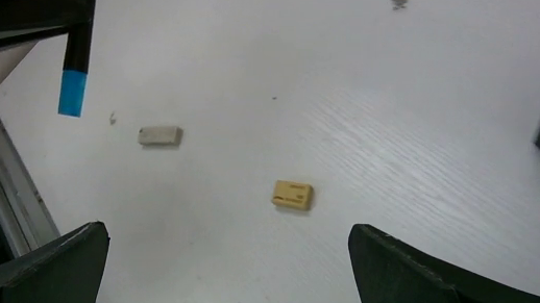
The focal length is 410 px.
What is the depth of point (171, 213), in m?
0.429
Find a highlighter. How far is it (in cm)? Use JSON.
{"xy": [76, 43], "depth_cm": 28.8}
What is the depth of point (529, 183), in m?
0.295
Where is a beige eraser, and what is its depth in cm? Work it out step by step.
Position in the image: (293, 195)
Endpoints: (273, 191), (311, 198)
Span in the image = sqrt((311 - 273)^2 + (198 - 191)^2) = 39 px
Actual span: about 3.5 cm
Depth = focal length * actual span / span in the image = 410 * 3.5 / 39 = 36.8 cm
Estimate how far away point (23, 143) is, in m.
0.597
